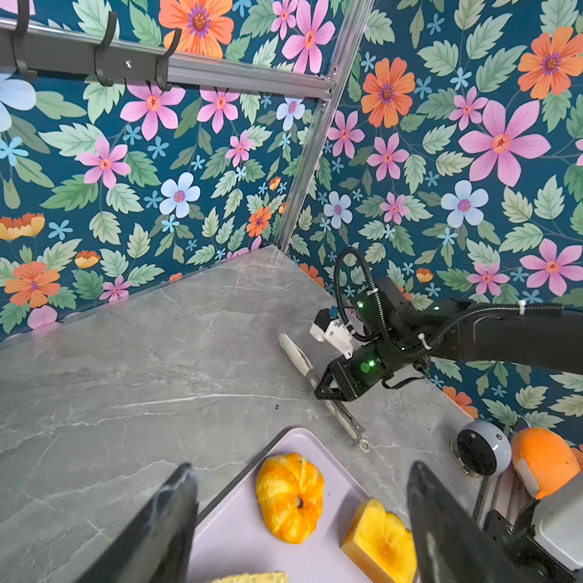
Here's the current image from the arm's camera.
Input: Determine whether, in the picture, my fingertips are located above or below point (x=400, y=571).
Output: In the picture, the fingertips are above point (x=400, y=571).
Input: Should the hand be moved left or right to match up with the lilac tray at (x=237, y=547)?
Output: Left, as far as I can tell.
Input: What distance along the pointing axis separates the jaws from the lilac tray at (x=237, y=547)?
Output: Roughly 18.4 cm.
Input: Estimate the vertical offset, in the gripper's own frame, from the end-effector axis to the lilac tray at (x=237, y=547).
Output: Go 38.4 cm down.
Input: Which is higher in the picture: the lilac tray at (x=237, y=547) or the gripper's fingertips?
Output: In the picture, the gripper's fingertips appear higher than the lilac tray at (x=237, y=547).
